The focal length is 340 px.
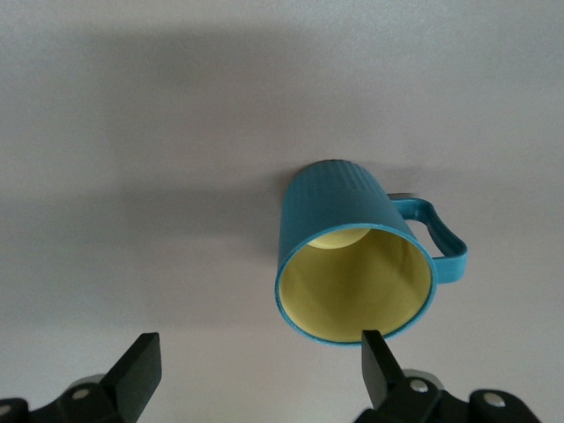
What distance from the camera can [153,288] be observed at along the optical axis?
11.51 inches

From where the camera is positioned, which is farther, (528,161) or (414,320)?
(528,161)

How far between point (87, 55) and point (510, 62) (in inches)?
10.23

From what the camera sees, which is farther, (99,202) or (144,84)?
(99,202)

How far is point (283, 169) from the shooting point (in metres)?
0.241

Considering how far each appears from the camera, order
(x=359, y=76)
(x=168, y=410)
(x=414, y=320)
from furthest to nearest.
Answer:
1. (x=168, y=410)
2. (x=359, y=76)
3. (x=414, y=320)

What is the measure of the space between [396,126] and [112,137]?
7.54 inches

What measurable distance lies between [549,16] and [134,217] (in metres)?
0.299

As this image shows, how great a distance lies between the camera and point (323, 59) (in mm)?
208

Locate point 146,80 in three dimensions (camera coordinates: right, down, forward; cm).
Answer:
(-8.6, -8.3, 21.3)

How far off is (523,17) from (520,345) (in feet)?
0.947

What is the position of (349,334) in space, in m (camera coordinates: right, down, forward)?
(0.039, 0.073, 0.205)

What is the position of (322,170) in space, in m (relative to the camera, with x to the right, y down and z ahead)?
(0.025, -0.027, 0.221)

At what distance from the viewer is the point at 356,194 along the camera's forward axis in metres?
0.185

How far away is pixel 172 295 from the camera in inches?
11.66

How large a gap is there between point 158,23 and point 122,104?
56 mm

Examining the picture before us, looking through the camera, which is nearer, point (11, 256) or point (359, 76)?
point (359, 76)

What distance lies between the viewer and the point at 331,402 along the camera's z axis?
368 mm

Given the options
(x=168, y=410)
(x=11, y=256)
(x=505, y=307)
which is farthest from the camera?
(x=168, y=410)

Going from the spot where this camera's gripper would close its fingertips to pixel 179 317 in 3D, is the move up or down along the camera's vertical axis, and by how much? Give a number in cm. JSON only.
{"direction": "down", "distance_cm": 3.5}

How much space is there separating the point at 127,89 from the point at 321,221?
0.501 ft

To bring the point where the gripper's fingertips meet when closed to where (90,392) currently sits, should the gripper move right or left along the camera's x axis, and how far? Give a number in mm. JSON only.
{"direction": "left", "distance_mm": 49}

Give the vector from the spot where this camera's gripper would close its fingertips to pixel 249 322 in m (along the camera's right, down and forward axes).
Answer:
(-0.021, 0.040, 0.147)

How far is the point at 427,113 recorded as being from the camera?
223 mm

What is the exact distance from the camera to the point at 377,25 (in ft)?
0.652

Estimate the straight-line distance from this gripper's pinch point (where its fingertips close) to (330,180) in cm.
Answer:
9.6

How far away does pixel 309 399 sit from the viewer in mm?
365
